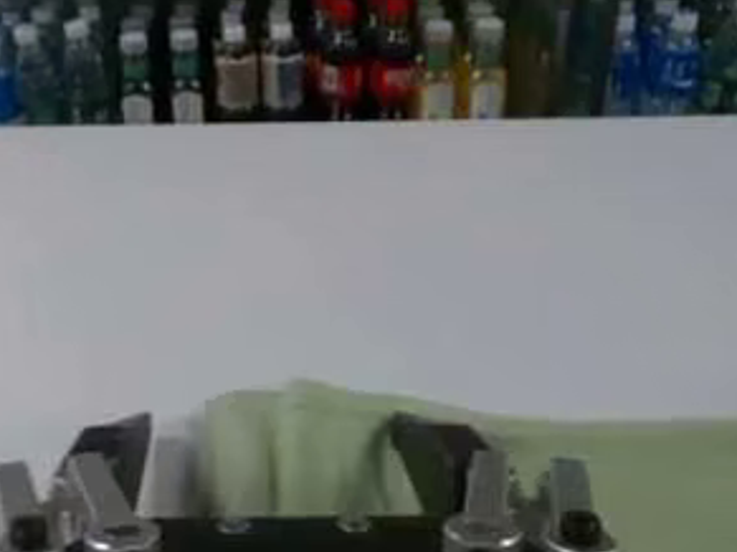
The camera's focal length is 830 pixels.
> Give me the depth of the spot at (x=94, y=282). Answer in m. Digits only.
0.285
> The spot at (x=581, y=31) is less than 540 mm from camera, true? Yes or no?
no
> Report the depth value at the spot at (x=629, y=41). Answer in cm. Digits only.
120.9
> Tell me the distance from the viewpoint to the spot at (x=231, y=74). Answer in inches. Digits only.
45.7
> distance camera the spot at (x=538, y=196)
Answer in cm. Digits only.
34.3
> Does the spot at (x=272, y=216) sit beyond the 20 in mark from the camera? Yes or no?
no
